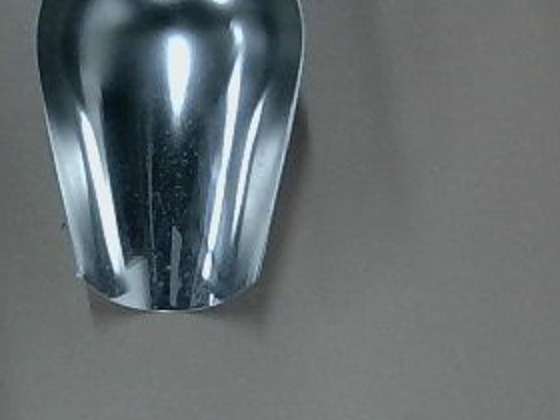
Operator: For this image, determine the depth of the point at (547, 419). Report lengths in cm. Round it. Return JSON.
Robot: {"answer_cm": 37}
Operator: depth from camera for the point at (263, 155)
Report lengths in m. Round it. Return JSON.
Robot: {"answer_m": 0.34}
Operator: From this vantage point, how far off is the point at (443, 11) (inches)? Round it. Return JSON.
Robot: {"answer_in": 15}
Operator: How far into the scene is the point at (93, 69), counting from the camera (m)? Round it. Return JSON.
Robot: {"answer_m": 0.33}
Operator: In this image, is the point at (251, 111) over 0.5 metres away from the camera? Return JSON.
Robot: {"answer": false}
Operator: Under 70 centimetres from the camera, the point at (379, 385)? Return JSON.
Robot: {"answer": true}
